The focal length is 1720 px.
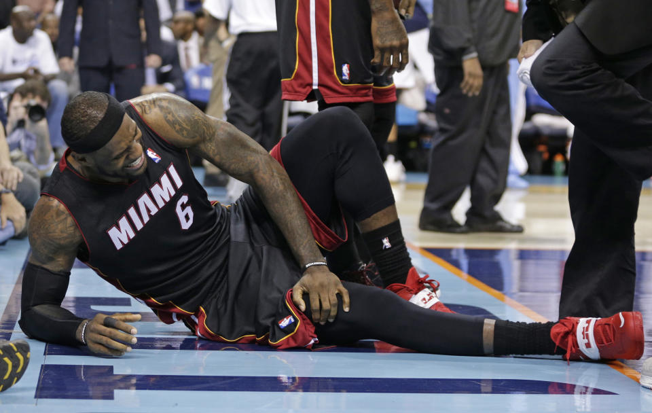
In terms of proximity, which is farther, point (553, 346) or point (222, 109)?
point (222, 109)

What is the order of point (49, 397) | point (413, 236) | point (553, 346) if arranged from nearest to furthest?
point (49, 397) < point (553, 346) < point (413, 236)

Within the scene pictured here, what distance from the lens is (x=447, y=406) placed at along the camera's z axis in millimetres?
4430

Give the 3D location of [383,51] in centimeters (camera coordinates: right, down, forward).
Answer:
(23, -63, 700)

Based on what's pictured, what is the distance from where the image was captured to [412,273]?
6.03 m

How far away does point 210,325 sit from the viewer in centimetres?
569

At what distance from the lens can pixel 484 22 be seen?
11734 mm

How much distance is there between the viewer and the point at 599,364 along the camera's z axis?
534cm

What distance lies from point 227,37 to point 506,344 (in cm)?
1127

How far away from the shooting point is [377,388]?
4711 mm

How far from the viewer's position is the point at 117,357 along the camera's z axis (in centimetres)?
527

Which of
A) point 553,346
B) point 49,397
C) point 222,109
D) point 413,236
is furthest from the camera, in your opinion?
point 222,109

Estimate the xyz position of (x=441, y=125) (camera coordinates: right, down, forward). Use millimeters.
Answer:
(826, -579, 12242)

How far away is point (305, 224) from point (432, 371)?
2.97ft

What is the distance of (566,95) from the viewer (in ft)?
17.0

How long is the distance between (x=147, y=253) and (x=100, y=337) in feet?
1.45

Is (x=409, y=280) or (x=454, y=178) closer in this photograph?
(x=409, y=280)

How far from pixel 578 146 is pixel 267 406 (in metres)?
1.99

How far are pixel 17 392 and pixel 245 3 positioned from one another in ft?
27.1

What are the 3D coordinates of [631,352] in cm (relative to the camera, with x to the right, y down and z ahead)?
(91, 44, 510)

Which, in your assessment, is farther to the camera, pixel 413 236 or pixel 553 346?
pixel 413 236

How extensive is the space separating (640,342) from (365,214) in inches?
50.0

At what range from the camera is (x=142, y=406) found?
4.28 meters
